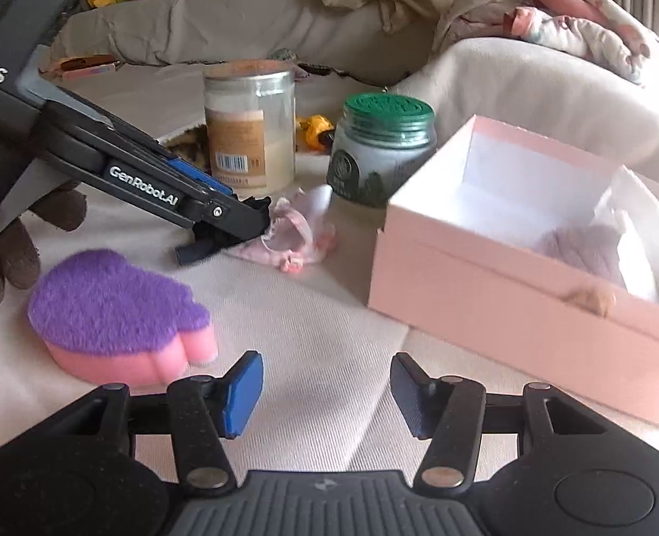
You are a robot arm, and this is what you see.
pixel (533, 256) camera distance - 0.155m
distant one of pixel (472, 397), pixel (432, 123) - pixel (432, 123)
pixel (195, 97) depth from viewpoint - 0.798m
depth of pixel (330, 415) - 0.169m
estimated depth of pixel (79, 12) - 1.449m
